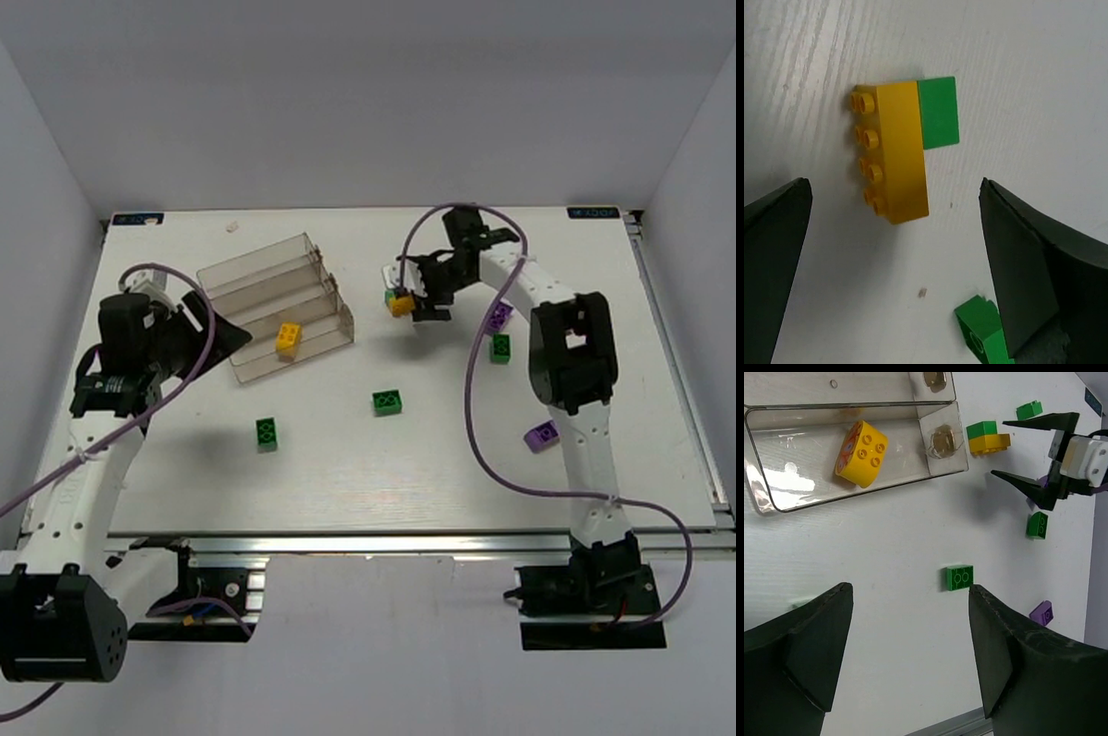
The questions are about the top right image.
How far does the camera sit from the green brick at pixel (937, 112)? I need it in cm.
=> roughly 16.3 cm
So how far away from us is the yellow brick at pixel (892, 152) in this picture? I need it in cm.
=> roughly 15.8 cm
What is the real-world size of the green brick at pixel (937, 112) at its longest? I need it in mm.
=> roughly 31 mm
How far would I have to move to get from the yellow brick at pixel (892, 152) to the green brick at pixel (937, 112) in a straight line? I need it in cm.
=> roughly 2.8 cm
